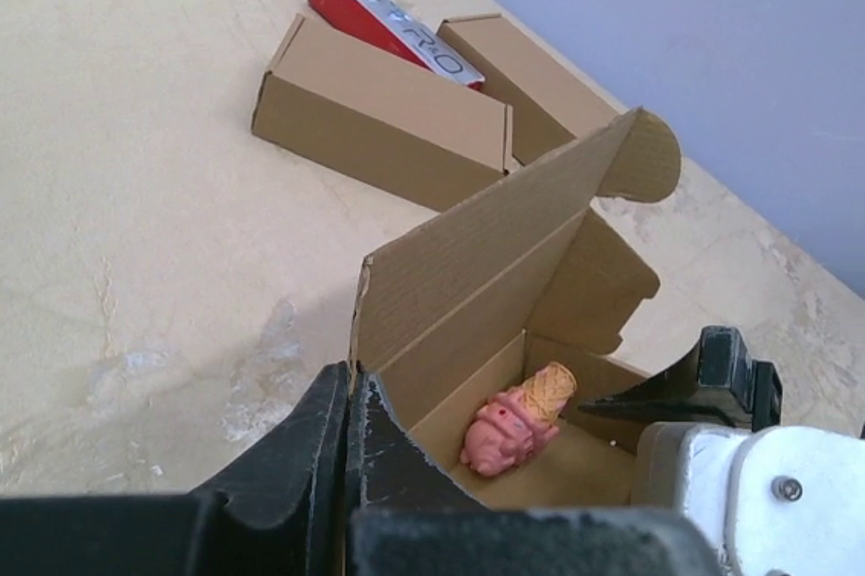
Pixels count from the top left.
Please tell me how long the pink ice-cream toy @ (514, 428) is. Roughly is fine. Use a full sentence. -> At its longest, the pink ice-cream toy @ (514, 428) measures roughly 8 centimeters.
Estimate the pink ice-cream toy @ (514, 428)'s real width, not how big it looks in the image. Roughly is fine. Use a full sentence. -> Width-wise, the pink ice-cream toy @ (514, 428) comes in at 4 centimeters.
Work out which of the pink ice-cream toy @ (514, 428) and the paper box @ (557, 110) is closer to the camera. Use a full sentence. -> Looking at the pink ice-cream toy @ (514, 428) and the paper box @ (557, 110), the camera sits closer to the pink ice-cream toy.
